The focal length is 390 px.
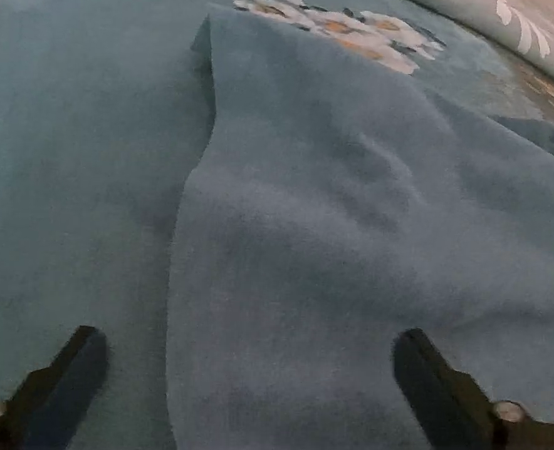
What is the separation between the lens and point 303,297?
0.13 metres

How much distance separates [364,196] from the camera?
0.15 m

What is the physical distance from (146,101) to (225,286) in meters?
0.12

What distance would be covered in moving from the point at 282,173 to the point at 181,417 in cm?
9.6

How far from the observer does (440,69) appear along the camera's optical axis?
0.33 metres

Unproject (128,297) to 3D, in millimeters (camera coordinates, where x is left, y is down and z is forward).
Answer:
(51, 26, 126)

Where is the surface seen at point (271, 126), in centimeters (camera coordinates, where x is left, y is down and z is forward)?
(0.2, -4.2, 16.4)

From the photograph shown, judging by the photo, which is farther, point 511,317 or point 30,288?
point 511,317

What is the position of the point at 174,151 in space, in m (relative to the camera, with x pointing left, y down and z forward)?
(0.047, -0.034, 0.172)

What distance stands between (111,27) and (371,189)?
20.4 centimetres

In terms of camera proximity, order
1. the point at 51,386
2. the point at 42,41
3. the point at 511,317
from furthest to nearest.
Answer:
the point at 42,41
the point at 511,317
the point at 51,386

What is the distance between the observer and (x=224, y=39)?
0.18 metres

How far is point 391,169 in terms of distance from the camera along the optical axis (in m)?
0.16

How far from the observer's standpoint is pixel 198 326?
11.3 centimetres

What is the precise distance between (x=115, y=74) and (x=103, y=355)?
0.16 m

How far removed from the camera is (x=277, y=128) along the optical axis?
0.16 metres

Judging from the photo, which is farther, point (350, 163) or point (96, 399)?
point (350, 163)

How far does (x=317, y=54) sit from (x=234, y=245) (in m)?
0.11

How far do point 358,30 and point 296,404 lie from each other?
325 mm

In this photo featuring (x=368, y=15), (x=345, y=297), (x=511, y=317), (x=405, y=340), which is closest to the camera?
(x=405, y=340)

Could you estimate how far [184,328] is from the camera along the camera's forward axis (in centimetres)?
11.1

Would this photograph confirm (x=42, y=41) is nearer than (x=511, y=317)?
No

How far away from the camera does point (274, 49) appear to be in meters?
0.17
